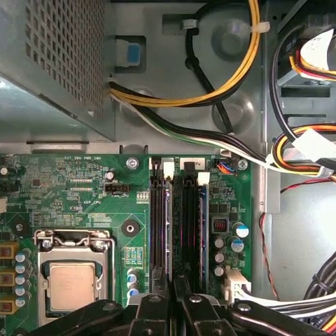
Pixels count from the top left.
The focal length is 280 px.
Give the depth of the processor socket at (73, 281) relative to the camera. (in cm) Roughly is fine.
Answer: ~18 cm
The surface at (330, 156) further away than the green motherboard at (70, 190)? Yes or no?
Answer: No
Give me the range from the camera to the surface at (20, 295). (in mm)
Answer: ~174 mm
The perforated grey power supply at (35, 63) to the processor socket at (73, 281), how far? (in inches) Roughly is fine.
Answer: ~6 in
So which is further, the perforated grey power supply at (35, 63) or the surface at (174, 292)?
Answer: The surface at (174, 292)
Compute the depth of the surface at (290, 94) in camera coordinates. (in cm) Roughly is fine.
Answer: ~19 cm
